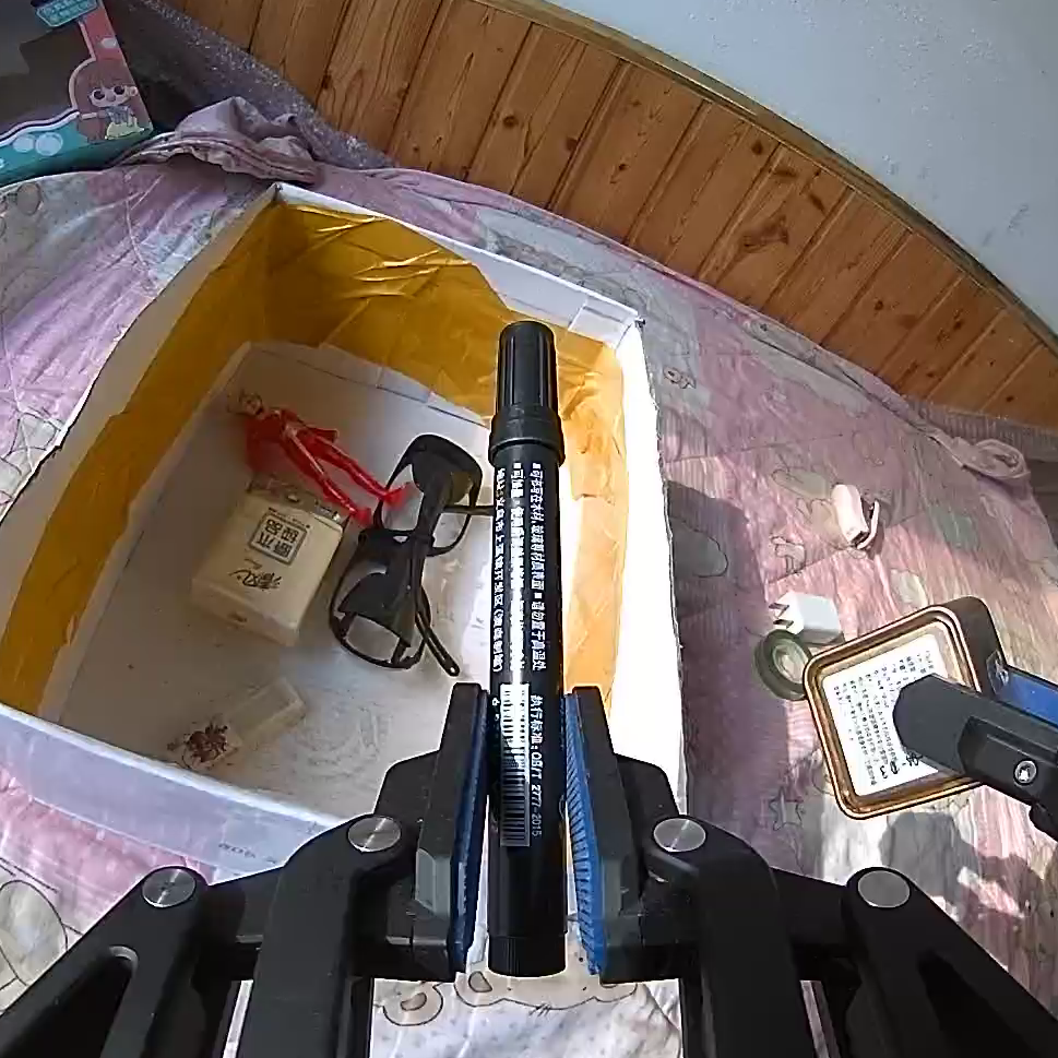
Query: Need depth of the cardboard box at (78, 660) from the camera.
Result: About 24.6 centimeters
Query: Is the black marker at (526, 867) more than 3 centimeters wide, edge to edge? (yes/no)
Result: No
